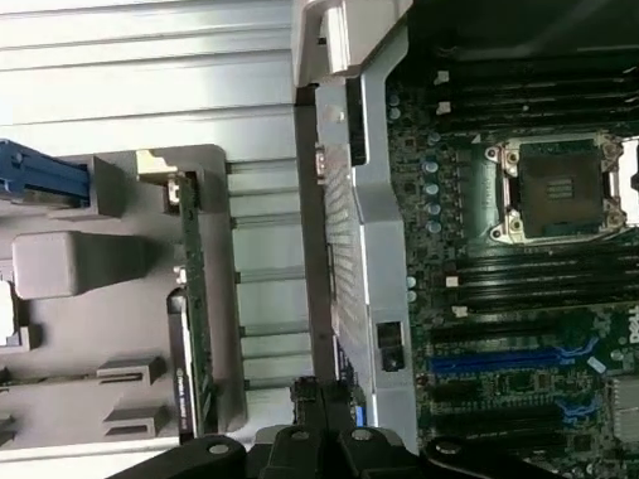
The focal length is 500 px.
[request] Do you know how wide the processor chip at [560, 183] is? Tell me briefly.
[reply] Just about 59 millimeters.
